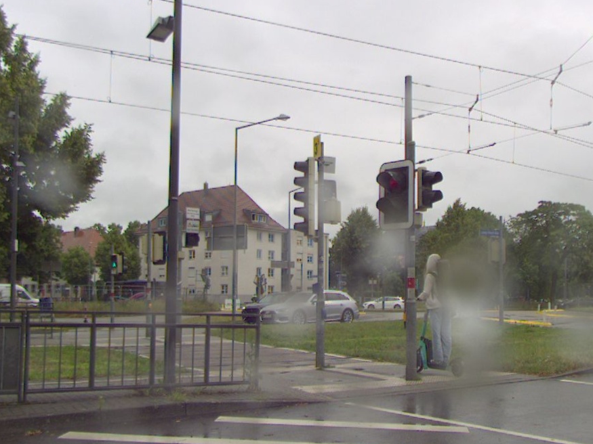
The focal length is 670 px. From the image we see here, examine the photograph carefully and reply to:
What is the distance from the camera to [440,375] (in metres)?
9.90

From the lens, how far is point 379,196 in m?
10.0

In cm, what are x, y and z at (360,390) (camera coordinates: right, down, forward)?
(86, 215, 873)

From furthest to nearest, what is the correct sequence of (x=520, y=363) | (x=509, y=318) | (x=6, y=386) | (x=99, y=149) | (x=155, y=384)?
(x=99, y=149)
(x=509, y=318)
(x=520, y=363)
(x=155, y=384)
(x=6, y=386)

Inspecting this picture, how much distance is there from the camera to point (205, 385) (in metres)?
8.24

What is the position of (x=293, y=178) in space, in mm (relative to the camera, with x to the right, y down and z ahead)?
(-47, -754, 12190)

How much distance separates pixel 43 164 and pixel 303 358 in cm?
2190

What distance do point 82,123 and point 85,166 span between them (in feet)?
8.67

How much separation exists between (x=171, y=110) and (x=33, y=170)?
2540cm

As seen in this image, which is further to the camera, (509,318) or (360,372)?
(509,318)

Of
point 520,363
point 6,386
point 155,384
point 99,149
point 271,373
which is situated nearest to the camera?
point 6,386

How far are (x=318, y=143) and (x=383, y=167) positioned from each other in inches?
112

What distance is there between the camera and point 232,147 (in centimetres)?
3430

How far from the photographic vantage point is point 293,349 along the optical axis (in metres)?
14.4

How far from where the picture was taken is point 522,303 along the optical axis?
77.2m

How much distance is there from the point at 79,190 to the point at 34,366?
20.9 metres

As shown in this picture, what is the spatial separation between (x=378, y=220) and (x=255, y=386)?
3208 mm

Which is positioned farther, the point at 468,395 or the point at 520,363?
the point at 520,363

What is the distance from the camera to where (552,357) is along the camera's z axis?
10.9 meters

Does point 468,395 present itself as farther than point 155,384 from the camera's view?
Yes

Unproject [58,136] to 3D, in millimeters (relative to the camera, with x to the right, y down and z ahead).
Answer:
(-10345, -3542, 29479)

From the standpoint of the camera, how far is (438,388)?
1052 centimetres

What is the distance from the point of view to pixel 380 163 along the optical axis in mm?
10183
